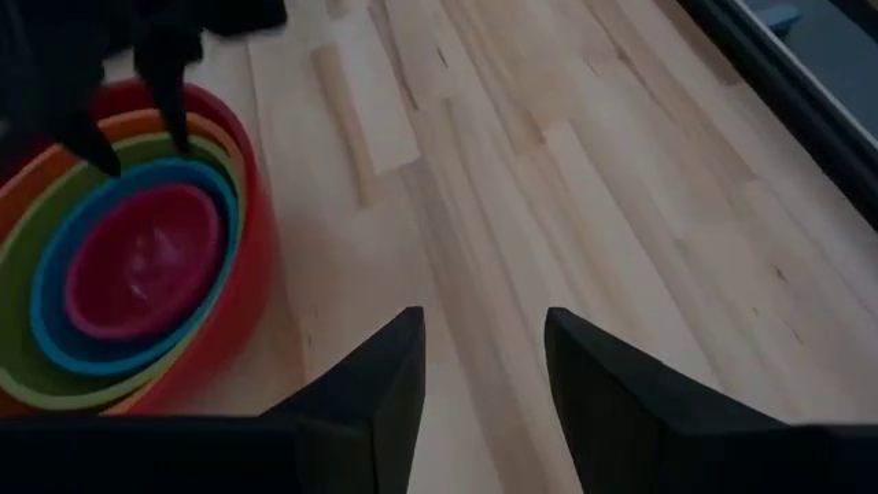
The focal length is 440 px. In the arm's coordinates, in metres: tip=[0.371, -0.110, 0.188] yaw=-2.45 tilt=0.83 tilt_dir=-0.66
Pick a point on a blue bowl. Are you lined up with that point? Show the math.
Blue bowl: at (89, 357)
Going straight down, the gripper lands at: (527, 406)
Error right in the image: about -0.271 m
Error up in the image: about 0.026 m
Image right, in the arm's axes = (cos(yaw), sin(yaw)) = (cos(-2.45), sin(-2.45)) = (-0.770, -0.638)
Image up, in the arm's axes = (-sin(yaw), cos(yaw)) = (0.638, -0.770)
Move = error right * image right + error up * image up = -0.271 * (-0.770, -0.638) + 0.026 * (0.638, -0.770) = (0.225, 0.153) m
New position = tip + move = (0.371, -0.110) + (0.225, 0.153) = (0.596, 0.043) m
Distance to move = sqrt(0.225^2 + 0.153^2) = 0.272 m
Lined up (within 0.02 m)? 0.272 >= 0.02, so no
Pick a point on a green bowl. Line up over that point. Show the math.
Green bowl: at (37, 383)
Going straight down, the gripper lands at: (527, 406)
Error right in the image: about -0.292 m
Error up in the image: about 0.009 m
Image right, in the arm's axes = (cos(yaw), sin(yaw)) = (cos(-2.45), sin(-2.45)) = (-0.770, -0.638)
Image up, in the arm's axes = (-sin(yaw), cos(yaw)) = (0.638, -0.770)
Move = error right * image right + error up * image up = -0.292 * (-0.770, -0.638) + 0.009 * (0.638, -0.770) = (0.231, 0.179) m
New position = tip + move = (0.371, -0.110) + (0.231, 0.179) = (0.602, 0.069) m
Distance to move = sqrt(0.231^2 + 0.179^2) = 0.292 m
Lined up before moving (within 0.02 m)? 0.292 >= 0.02, so no
